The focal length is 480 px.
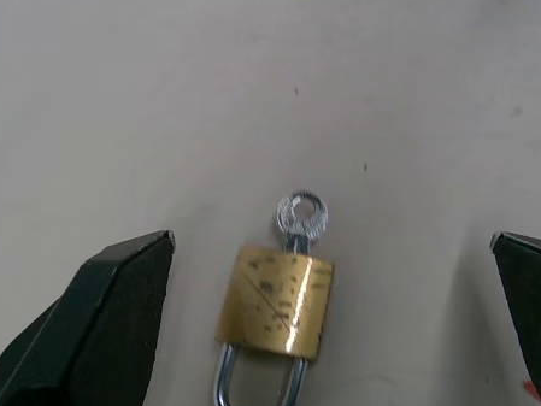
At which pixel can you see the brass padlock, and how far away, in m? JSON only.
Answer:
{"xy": [277, 305], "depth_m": 0.097}

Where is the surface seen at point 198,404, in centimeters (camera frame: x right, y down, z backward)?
(-1.4, 4.0, -9.4)

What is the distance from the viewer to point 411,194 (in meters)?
0.11

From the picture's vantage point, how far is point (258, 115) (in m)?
0.12

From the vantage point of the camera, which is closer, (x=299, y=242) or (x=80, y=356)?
(x=80, y=356)

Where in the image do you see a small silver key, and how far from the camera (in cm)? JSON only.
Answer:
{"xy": [303, 216], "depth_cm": 11.1}

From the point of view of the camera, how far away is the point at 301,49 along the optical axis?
13.1cm

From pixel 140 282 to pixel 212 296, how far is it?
0.02 m

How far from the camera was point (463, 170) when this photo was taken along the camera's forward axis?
0.367ft

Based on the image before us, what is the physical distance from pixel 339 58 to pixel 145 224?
0.221ft

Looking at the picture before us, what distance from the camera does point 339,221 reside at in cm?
11.0

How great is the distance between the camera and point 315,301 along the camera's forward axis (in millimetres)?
98

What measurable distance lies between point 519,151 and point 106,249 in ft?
0.32

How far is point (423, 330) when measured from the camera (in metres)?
0.10

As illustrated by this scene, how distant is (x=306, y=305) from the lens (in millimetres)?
97

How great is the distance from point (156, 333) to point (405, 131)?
0.07m

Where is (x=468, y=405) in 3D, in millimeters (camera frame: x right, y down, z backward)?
(39, 40, -91)

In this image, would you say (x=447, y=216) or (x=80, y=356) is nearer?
(x=80, y=356)

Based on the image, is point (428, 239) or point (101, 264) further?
point (428, 239)
